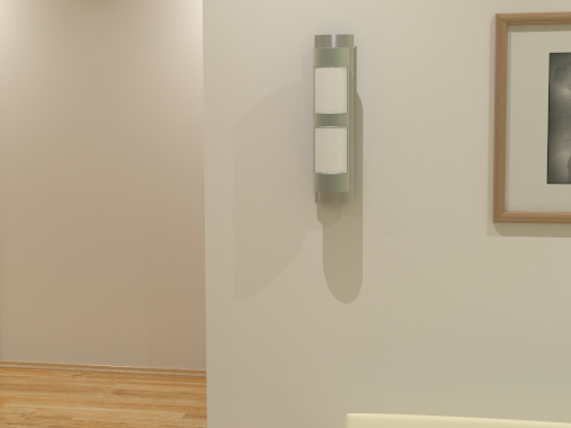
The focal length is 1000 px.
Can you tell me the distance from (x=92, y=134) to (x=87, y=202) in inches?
18.9

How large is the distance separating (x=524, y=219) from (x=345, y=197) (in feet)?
1.98

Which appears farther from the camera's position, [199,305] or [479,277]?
[199,305]

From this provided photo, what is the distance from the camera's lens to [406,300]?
3489 millimetres

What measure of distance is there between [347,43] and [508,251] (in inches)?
35.2

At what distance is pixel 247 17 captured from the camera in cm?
348

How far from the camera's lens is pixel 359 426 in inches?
127

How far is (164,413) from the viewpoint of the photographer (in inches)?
243

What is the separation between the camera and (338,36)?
11.1ft

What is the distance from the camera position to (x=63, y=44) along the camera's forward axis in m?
6.95

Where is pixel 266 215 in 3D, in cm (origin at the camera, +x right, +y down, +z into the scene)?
(-7, 1, 354)

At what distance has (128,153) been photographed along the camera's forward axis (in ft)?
22.8

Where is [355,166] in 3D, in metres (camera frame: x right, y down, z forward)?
(0.24, -0.17, 3.47)

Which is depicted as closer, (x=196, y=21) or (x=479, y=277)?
(x=479, y=277)

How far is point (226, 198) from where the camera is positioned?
3561 millimetres

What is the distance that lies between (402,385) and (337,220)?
62 centimetres

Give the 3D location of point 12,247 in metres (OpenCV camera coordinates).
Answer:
(-1.97, 0.24, 7.17)

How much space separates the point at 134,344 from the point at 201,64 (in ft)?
6.65

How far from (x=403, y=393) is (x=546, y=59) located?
1244 mm

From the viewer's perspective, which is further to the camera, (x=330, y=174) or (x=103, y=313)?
(x=103, y=313)

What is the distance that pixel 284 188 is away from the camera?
3.52 metres
